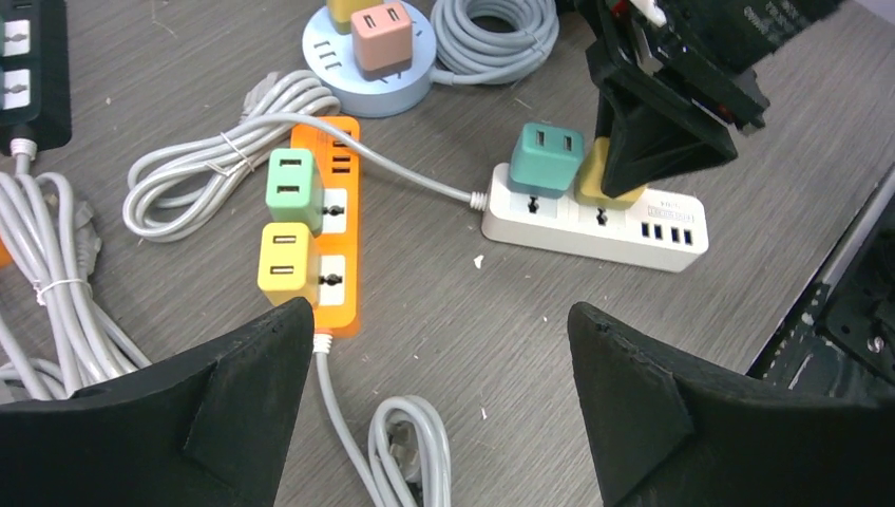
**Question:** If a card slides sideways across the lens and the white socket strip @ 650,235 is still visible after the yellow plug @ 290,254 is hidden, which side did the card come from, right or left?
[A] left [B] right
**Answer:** [A] left

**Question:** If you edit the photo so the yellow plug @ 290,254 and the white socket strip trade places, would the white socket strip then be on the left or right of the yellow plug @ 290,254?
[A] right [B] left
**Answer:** [B] left

